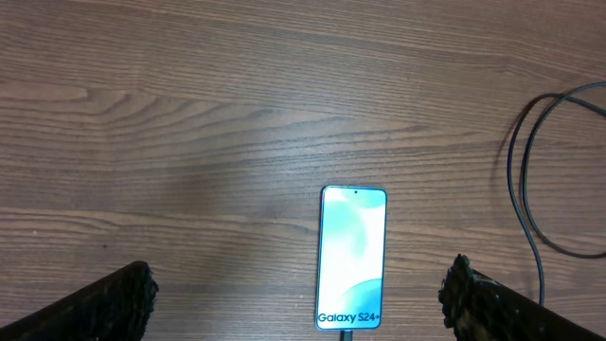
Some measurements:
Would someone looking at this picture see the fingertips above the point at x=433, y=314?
Yes.
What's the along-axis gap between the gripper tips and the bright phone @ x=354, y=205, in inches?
8.7 in.
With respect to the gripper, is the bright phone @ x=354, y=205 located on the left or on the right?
Right.
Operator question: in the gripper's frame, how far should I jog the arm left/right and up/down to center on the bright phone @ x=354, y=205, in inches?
2.2 in to the right, 4.5 in down.
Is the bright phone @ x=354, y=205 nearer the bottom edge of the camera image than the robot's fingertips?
No.
